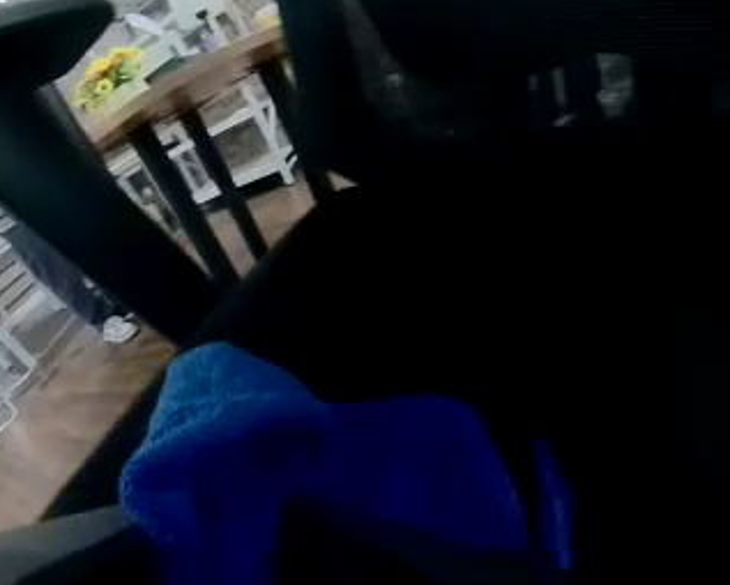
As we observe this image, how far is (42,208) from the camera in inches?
5.15

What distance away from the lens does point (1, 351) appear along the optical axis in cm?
144.0

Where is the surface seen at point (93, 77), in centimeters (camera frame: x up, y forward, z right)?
(48.8, 52.8, -52.7)

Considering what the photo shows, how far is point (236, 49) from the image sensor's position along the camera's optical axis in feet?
1.604

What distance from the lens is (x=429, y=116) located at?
26.5cm

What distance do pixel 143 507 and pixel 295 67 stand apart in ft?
1.000

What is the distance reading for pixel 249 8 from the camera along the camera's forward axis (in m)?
2.082

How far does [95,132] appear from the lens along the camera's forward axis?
0.464 meters

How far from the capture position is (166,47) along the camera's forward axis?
0.837 m

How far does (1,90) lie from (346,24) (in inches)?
8.90

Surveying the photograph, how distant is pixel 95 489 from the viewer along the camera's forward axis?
99 mm

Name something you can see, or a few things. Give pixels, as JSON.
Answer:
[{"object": "dark seat", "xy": [717, 408]}, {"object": "blue cloth", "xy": [289, 489]}]

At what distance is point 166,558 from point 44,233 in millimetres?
176

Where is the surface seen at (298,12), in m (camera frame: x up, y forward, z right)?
(0.208, 0.224, -0.033)
